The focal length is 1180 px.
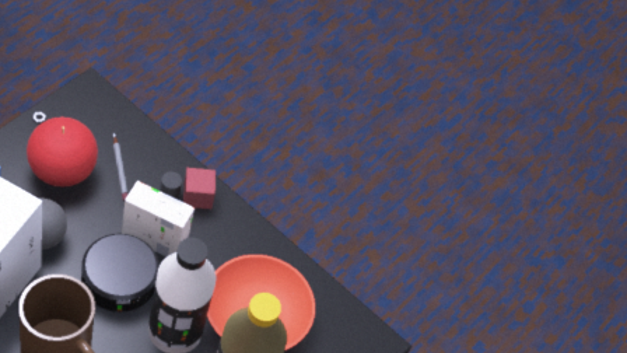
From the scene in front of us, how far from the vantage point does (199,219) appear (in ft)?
4.563

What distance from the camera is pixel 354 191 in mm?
2604

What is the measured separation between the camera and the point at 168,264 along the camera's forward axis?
118.9cm

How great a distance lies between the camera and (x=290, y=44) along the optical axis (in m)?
2.809

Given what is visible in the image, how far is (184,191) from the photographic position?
1402mm

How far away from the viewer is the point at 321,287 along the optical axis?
1.370 metres

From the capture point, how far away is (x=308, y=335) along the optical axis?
1.332 metres

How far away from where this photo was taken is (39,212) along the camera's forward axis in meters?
1.217

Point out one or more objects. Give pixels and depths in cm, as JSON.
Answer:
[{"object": "mug", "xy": [58, 317], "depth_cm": 127.4}]
